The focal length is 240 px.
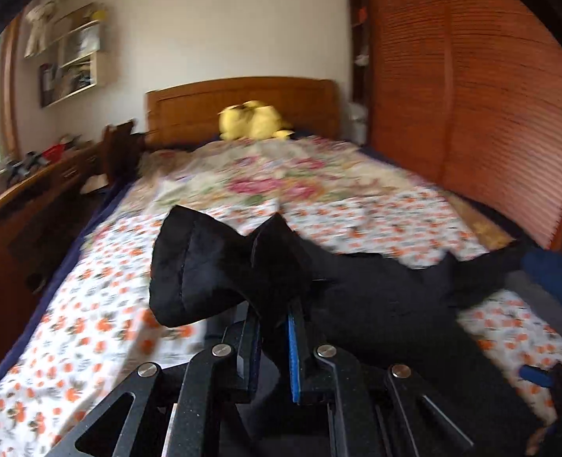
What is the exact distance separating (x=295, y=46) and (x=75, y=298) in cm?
197.4

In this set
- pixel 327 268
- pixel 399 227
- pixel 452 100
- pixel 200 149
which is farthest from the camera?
pixel 200 149

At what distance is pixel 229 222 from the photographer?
0.633 m

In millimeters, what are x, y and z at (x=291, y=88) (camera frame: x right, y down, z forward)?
(84, -1032, 1580)

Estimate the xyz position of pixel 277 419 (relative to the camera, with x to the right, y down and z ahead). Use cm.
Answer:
(-0.3, 19.9, 19.7)

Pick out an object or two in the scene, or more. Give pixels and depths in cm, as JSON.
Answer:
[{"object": "orange-flowered sheet", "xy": [96, 295], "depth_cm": 39.4}]

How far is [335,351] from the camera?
7.4cm

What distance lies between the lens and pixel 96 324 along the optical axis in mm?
331

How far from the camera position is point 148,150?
144.0cm

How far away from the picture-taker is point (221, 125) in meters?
1.410

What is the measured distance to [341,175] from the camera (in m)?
1.024

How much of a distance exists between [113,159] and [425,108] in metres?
1.558

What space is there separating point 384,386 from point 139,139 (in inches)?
69.40

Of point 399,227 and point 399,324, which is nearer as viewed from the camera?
point 399,324

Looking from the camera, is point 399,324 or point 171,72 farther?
point 171,72

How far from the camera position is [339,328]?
0.344 metres

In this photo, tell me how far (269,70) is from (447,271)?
175.1 cm

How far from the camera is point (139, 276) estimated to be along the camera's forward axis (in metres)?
0.450
